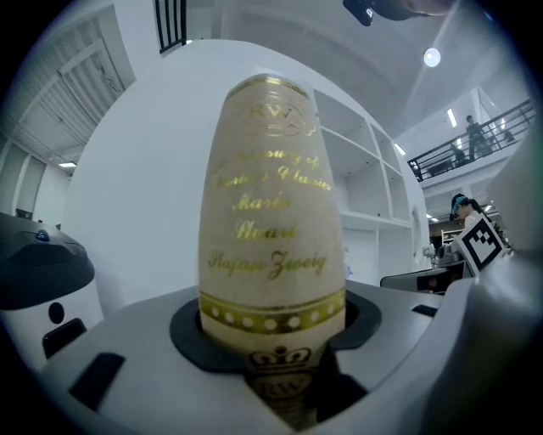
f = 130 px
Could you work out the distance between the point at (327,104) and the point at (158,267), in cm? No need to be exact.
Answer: 103 centimeters
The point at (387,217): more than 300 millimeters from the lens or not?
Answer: yes
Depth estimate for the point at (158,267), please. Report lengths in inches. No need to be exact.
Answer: 13 inches
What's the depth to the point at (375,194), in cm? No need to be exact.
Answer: 53 centimeters
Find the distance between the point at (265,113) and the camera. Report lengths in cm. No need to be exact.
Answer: 6 centimeters
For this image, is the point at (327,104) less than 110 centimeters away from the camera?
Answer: yes
